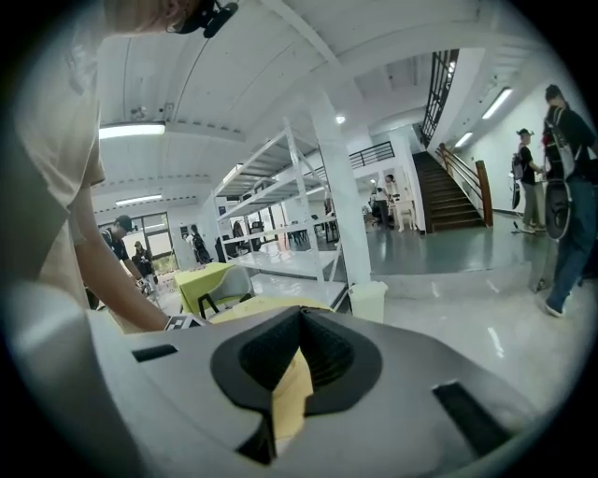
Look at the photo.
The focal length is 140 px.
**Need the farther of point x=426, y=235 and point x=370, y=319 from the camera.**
point x=426, y=235

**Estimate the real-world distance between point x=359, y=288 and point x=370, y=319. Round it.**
0.3 m

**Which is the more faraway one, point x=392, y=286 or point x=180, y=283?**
point x=392, y=286

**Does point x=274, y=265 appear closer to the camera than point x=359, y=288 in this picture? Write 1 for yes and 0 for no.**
0

